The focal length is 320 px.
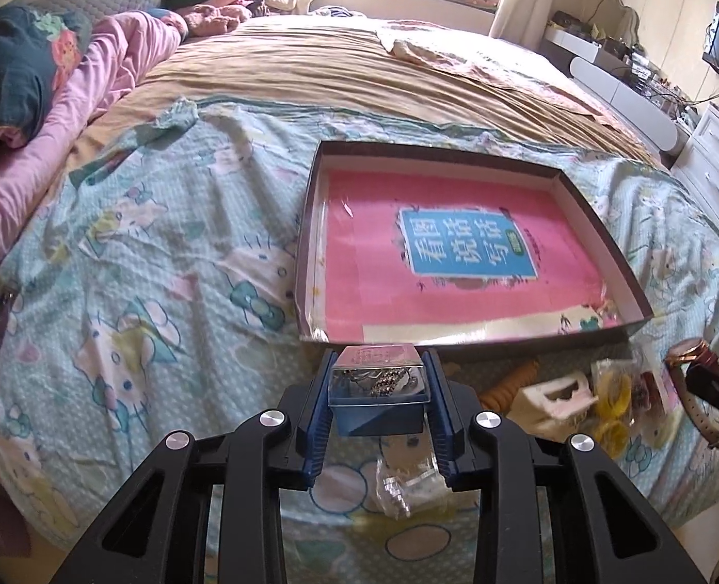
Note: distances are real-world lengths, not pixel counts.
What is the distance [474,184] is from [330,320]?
0.237m

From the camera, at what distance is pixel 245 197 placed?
0.953 feet

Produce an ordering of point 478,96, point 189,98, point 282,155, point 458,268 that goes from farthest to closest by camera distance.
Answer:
point 478,96 → point 189,98 → point 282,155 → point 458,268

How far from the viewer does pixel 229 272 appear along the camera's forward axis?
23.1cm

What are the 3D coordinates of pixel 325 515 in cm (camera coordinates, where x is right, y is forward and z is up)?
(-2.1, 14.6, -12.5)

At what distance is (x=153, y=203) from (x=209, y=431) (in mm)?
257

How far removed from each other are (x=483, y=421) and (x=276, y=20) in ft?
5.581

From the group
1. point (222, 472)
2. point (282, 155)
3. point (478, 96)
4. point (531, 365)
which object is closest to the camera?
point (222, 472)

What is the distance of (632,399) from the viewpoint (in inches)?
6.79

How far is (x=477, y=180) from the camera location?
34.0 centimetres

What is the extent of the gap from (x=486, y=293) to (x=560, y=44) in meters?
2.712

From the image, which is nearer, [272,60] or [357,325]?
[357,325]

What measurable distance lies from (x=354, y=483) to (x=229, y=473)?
12.2cm

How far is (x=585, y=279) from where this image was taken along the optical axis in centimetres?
26.4

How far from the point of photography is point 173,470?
0.058m

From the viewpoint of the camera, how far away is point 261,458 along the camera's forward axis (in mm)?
66

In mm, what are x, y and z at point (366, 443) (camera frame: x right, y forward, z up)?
(3, 173, -89)

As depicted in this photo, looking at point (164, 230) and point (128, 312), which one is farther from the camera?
point (164, 230)

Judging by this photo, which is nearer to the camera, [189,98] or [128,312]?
[128,312]

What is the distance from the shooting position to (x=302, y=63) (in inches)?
23.01

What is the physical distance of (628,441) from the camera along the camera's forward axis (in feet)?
0.542

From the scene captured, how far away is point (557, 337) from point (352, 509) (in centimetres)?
16.9

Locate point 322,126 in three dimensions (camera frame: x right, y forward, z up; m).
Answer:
(-0.053, 0.392, 0.226)
